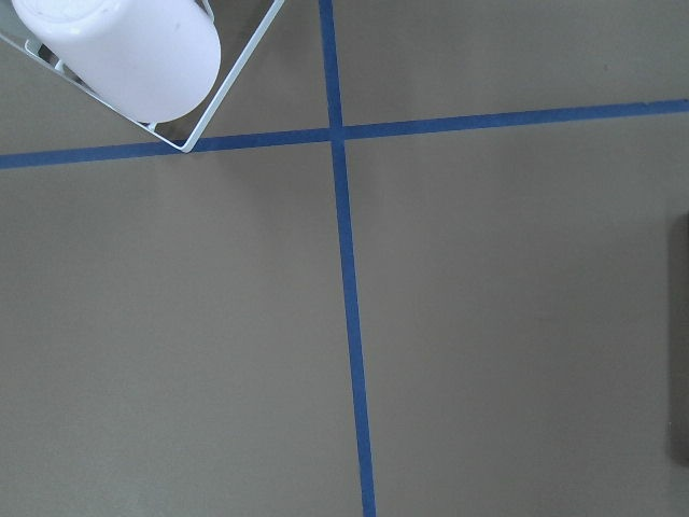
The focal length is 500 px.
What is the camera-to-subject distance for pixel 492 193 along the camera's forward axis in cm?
37.7

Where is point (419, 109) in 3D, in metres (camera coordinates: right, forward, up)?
(0.055, 0.373, 0.113)

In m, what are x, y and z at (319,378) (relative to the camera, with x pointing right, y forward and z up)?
(-0.020, 0.381, -0.089)

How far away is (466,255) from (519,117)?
0.361 feet

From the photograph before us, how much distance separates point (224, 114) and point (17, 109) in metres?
0.152

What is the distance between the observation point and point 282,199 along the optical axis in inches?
14.73

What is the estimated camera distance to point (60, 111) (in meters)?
0.368

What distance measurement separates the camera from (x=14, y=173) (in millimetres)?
370

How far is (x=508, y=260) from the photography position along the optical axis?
14.92 inches

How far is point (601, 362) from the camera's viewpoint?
0.383 m

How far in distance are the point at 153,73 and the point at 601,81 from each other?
0.316m

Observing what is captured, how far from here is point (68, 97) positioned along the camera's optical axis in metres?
0.367

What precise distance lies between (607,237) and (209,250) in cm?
30.1

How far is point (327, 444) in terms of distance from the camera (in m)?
0.383

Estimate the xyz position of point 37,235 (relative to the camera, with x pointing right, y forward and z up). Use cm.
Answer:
(-22.9, 37.2, 1.9)

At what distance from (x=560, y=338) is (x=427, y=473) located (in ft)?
0.475

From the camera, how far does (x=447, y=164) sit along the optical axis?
0.375 m

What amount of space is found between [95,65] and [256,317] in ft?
0.673
